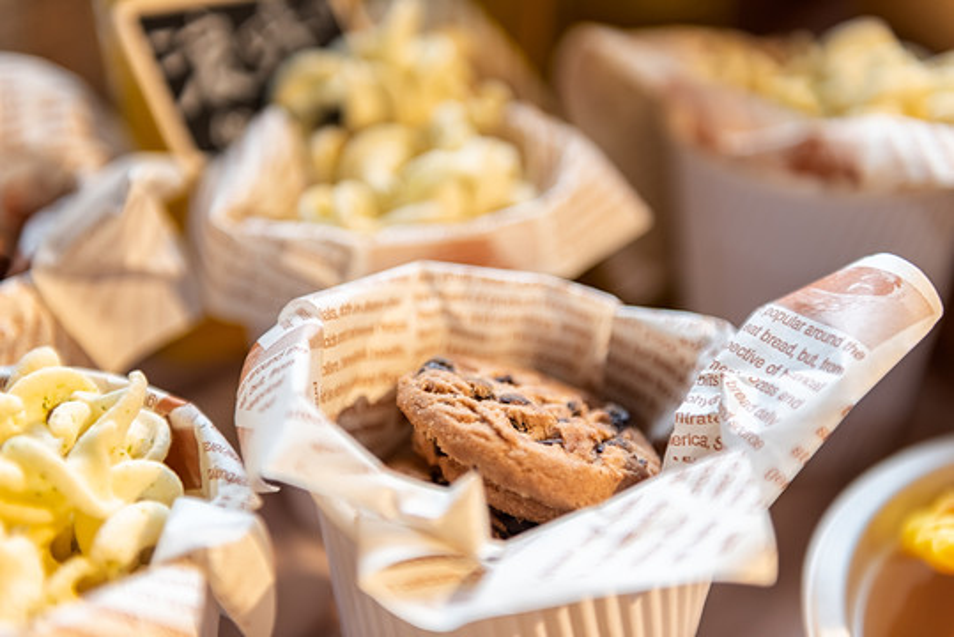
The chocolate chip cookie seen at <523, 436> lies at roughly 291 millimeters from the camera.
Seen from the camera, the newspaper print paper wrapper seen at <344, 253> lies at a depth of 362 millimeters.
In this image, the depth of the spot at <721, 183> is roughly 422 millimeters.
